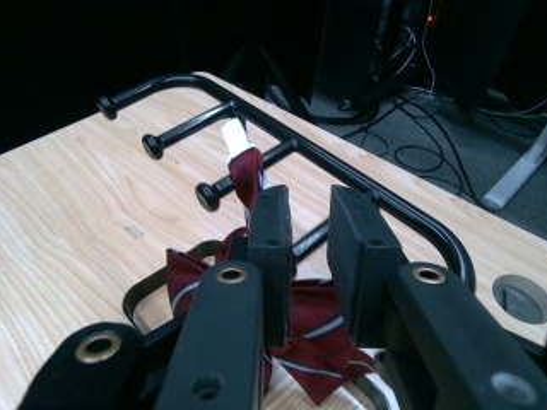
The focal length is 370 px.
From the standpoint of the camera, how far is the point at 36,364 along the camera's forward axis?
0.285 metres

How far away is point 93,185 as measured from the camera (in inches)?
16.72

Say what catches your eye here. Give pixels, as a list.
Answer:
- cable port (520,299)

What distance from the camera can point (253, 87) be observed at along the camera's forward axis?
1.539 meters

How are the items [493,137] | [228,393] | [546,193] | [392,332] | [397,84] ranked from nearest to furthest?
[228,393]
[392,332]
[546,193]
[493,137]
[397,84]

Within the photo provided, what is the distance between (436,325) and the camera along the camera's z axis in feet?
0.185

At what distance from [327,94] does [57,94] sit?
111.6cm

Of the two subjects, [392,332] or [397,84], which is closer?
[392,332]

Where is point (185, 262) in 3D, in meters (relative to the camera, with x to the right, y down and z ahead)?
(-0.057, 0.037, 0.243)

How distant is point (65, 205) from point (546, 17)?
5.907 feet

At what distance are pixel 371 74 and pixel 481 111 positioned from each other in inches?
22.32

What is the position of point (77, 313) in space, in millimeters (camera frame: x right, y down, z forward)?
(-165, 92, 315)

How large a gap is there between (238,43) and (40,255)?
1.306 meters

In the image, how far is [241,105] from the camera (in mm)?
188

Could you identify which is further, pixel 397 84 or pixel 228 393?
pixel 397 84

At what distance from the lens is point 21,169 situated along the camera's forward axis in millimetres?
444

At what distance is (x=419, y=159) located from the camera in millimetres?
1449

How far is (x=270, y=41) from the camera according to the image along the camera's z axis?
1.443 meters
